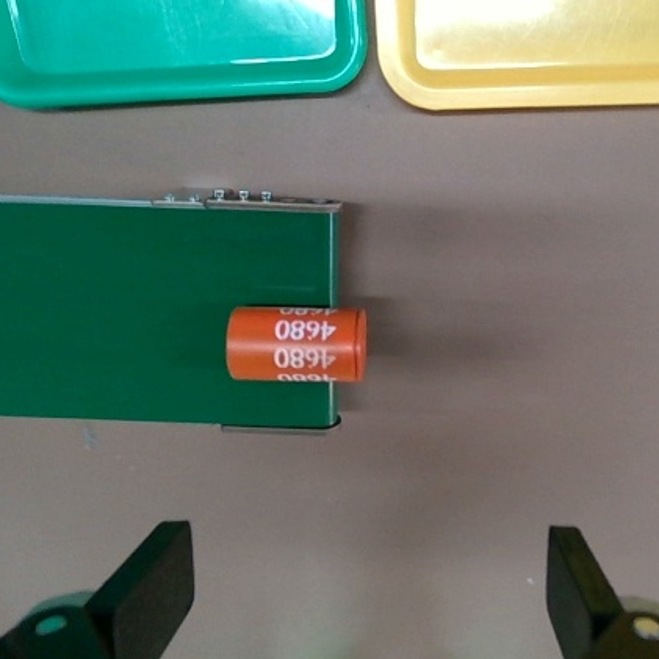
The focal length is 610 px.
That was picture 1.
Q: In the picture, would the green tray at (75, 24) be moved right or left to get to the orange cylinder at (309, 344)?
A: right
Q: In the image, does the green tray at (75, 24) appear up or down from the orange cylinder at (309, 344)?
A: up
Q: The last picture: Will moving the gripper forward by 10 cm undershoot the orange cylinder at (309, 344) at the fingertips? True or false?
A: true
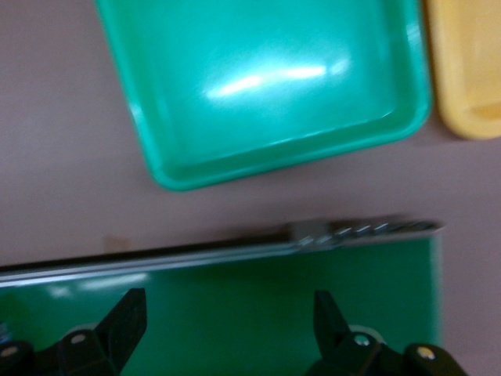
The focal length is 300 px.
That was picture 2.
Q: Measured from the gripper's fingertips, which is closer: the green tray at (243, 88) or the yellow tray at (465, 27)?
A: green tray
